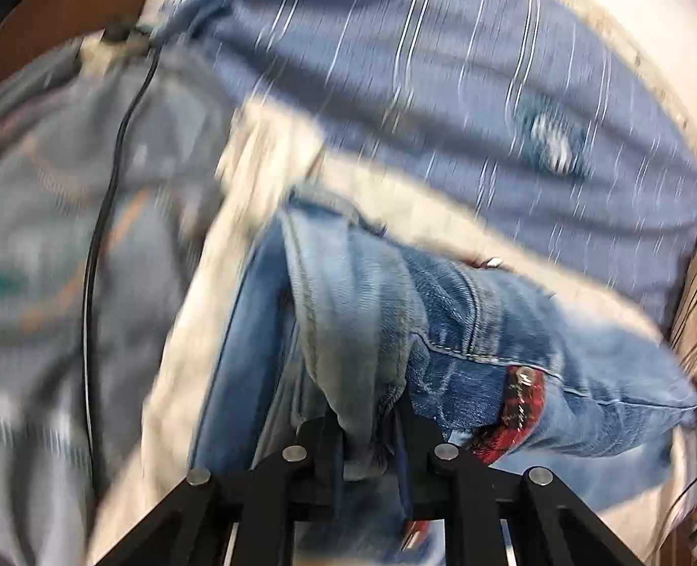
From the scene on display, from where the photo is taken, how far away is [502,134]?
32.6cm

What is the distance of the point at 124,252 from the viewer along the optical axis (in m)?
0.146

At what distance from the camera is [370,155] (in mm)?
352

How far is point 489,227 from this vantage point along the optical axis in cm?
39.7

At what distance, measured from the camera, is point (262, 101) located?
0.237m

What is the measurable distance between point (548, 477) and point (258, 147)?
248 mm

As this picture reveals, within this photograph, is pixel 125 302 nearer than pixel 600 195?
Yes

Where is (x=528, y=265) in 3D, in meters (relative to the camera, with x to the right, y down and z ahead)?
(0.256, -0.030, 0.390)

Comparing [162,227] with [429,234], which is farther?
[429,234]

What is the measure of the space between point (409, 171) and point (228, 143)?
0.708 ft

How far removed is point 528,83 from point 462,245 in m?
0.264

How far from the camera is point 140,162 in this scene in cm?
18.3

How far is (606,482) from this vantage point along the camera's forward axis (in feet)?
0.487

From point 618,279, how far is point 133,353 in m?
0.698

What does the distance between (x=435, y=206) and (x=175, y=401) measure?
1.154 ft

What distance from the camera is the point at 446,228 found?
37.2cm

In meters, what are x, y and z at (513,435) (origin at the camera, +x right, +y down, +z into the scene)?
(0.067, 0.061, 0.102)

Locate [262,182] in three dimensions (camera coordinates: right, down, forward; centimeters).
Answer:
(-6.3, -7.4, 21.3)

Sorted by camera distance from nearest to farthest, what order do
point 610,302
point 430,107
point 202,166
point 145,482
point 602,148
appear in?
point 145,482 < point 202,166 < point 430,107 < point 602,148 < point 610,302

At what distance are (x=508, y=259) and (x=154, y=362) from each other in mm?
408

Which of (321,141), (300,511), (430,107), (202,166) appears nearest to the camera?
(300,511)

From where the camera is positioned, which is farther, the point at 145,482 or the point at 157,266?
the point at 157,266

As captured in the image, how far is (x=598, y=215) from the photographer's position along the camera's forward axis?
15.16 inches
